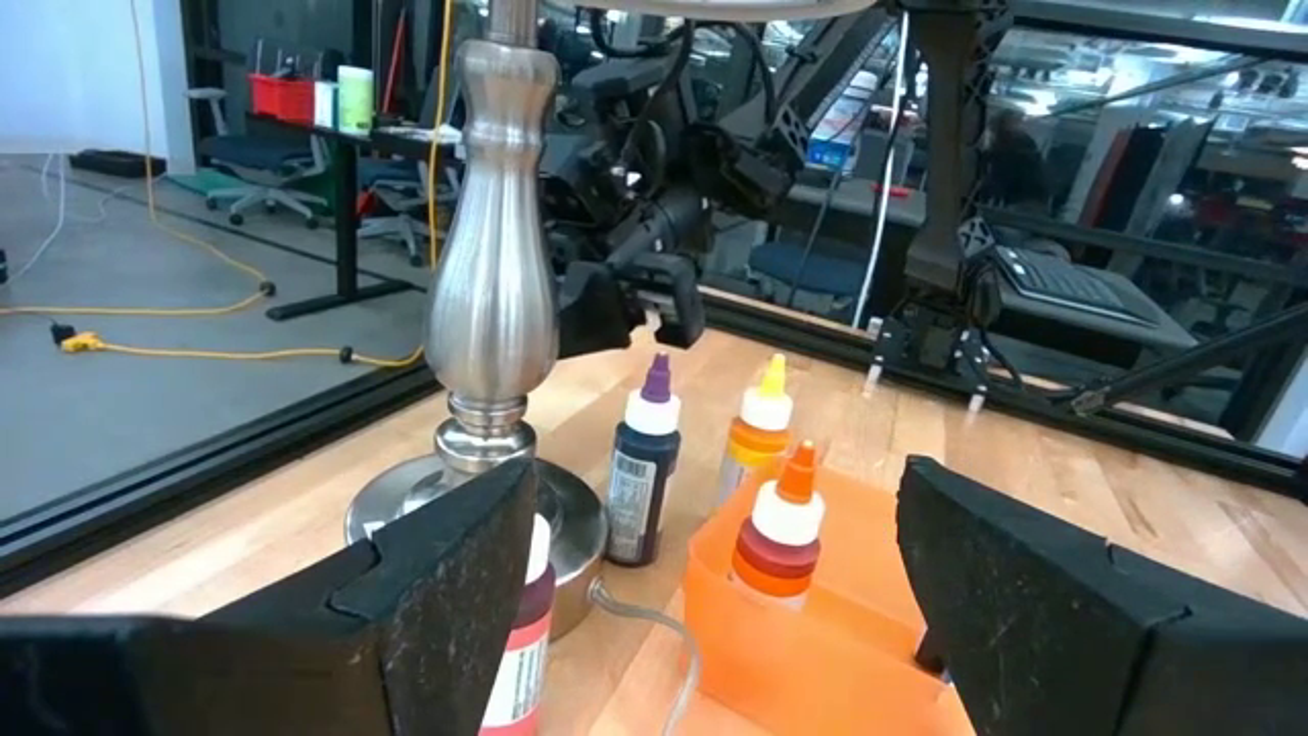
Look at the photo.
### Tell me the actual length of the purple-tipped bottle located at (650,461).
120 millimeters

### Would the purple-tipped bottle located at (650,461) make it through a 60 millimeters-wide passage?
yes

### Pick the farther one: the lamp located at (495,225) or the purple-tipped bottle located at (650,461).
the purple-tipped bottle

